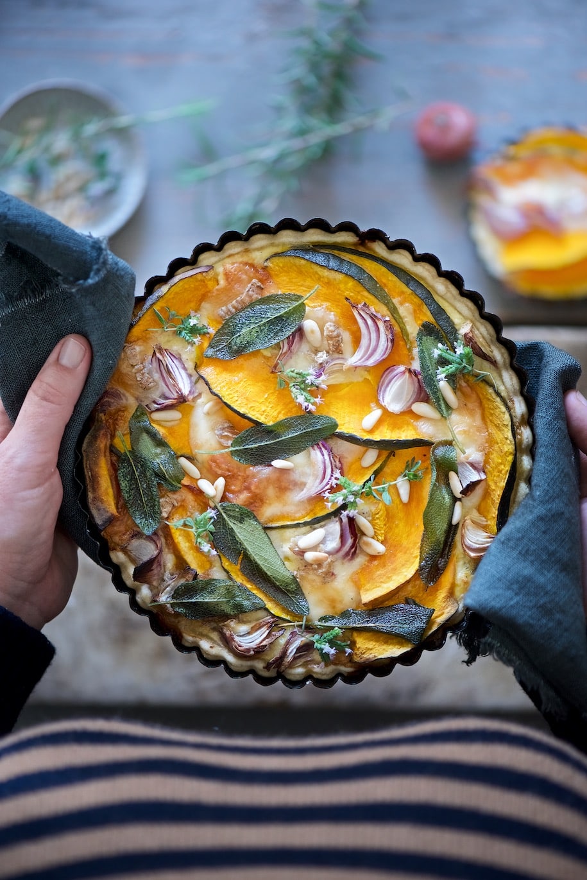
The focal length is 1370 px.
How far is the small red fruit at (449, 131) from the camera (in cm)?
88.8
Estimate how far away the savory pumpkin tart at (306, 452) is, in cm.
70.7
